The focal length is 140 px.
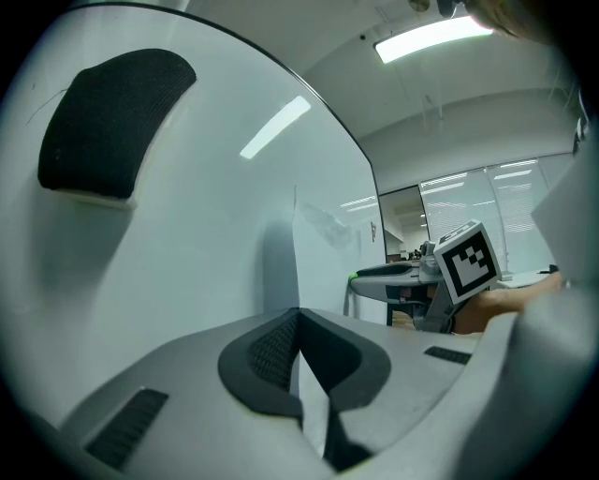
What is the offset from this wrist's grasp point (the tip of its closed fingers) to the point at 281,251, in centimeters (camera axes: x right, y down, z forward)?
(-2.5, -4.3, 2.1)

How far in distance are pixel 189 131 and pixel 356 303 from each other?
316mm

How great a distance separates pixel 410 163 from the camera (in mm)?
1828

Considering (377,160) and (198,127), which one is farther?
(377,160)

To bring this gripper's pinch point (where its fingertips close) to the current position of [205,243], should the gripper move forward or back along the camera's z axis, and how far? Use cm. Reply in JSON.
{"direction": "back", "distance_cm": 2.6}

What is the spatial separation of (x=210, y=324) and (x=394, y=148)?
120.86 inches

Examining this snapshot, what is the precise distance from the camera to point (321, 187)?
7.78 inches

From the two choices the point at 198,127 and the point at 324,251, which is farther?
the point at 324,251

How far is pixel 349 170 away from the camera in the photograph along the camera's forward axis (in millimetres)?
305

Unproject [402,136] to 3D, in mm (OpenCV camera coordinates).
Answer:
(1817, -1837, 1825)

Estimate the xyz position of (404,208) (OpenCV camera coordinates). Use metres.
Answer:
(1.920, -0.584, 2.209)

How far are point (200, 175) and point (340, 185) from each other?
229 mm

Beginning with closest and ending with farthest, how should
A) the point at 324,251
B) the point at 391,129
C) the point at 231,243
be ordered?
the point at 231,243
the point at 324,251
the point at 391,129

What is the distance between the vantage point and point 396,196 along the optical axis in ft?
7.312

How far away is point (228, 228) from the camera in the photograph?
97 mm

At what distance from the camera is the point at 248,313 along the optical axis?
0.322 ft

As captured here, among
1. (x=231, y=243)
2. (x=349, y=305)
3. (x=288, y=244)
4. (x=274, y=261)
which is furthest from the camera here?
(x=349, y=305)

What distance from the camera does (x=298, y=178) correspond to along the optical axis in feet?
0.531

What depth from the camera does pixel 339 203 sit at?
0.234 m

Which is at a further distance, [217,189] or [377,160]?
[377,160]

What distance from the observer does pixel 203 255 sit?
0.082m

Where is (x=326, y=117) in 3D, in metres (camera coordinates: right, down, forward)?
(0.062, -0.290, 0.269)

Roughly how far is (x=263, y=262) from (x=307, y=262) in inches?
2.19

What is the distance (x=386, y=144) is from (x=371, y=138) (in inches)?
13.42

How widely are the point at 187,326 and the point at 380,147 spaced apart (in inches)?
123.62

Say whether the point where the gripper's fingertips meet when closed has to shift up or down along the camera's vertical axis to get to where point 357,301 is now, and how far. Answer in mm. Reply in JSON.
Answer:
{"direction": "down", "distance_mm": 61}

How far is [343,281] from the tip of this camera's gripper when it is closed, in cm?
11.3
